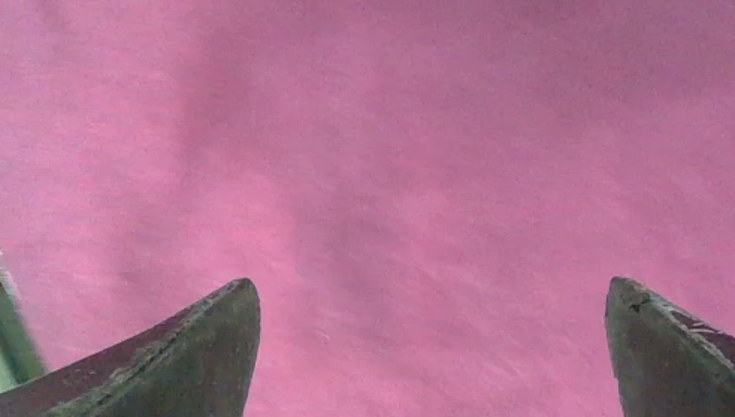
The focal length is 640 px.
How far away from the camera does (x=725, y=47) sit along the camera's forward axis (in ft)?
0.526

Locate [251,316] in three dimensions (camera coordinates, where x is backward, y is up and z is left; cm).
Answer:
(-14.8, -2.4, 2.6)

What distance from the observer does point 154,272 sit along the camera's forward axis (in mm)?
179

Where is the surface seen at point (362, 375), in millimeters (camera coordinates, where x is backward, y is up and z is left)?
(-190, -49, 1)

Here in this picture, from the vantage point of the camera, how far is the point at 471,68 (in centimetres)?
16.2

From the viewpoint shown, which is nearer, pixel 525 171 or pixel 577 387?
pixel 525 171

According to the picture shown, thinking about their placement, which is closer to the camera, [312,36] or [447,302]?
[312,36]

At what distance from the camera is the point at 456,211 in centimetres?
17.4

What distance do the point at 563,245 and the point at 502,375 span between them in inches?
1.76

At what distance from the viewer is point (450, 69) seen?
0.162m

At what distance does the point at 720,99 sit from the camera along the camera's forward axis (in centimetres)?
16.5

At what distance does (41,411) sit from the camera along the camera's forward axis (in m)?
0.081

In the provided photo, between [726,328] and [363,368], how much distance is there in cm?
11.2

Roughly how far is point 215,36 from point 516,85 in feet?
0.247

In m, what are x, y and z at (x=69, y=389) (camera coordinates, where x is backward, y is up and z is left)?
(-0.090, -0.024, 0.040)

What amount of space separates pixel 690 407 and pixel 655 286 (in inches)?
3.74

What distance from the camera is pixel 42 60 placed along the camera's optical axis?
6.39 inches

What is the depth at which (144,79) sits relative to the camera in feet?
0.536

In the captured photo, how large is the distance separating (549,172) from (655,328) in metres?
0.068

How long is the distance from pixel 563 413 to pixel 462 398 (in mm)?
33
